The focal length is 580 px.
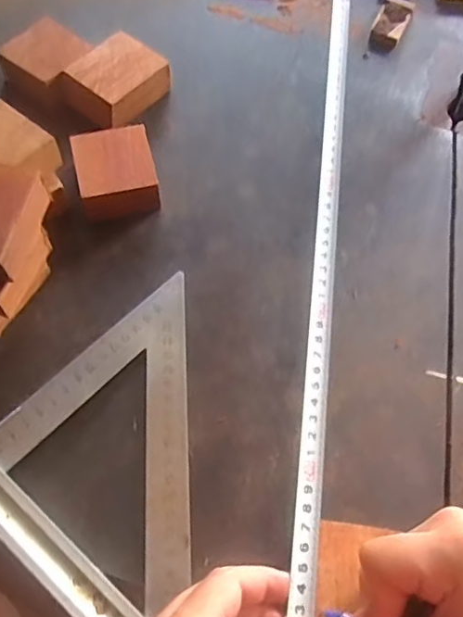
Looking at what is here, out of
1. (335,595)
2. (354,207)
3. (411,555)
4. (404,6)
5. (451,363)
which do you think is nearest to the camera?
(411,555)

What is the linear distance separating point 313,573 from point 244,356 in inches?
5.51

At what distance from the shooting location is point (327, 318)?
0.366m

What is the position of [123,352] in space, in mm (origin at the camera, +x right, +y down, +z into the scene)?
(-70, 29, 379)

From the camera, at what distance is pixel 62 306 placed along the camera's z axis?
0.396 metres

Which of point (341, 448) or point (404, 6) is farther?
point (404, 6)

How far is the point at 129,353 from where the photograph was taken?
1.245 ft

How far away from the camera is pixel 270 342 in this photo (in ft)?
1.284

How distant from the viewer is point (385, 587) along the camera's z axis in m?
0.254

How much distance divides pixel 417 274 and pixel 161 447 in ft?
0.716

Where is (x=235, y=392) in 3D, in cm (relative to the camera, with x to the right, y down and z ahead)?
(0.2, 5.4, 37.5)

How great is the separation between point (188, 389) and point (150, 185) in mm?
148

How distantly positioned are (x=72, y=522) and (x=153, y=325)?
0.131 meters

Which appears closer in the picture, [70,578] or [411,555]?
[411,555]

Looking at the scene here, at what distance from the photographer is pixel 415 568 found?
246 millimetres

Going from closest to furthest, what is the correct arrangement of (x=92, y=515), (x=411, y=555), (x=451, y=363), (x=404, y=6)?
(x=411, y=555), (x=92, y=515), (x=451, y=363), (x=404, y=6)

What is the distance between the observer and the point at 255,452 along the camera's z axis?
0.356 metres

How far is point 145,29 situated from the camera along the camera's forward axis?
528mm

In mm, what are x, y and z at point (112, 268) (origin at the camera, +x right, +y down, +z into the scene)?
(-84, -28, 413)

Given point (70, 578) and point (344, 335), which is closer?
point (70, 578)

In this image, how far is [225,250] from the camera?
0.422 meters

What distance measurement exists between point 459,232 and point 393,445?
0.584 ft

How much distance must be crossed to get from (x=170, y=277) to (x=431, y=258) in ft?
0.629
